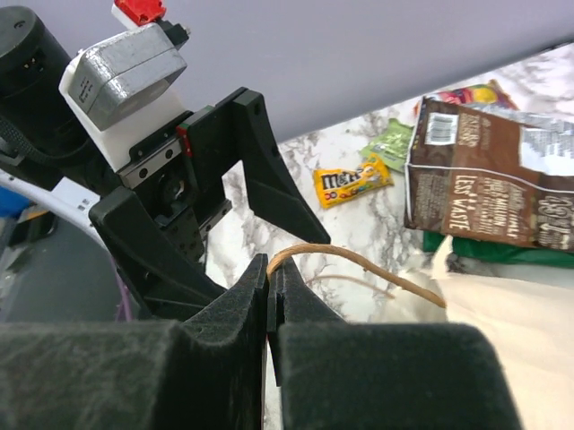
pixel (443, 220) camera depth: 39.2 cm
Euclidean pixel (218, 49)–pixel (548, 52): 56.7 cm
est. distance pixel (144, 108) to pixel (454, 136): 36.4 cm
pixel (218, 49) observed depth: 59.0 cm
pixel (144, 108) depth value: 18.9 cm
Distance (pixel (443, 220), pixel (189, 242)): 28.4 cm
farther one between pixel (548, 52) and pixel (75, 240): pixel (75, 240)
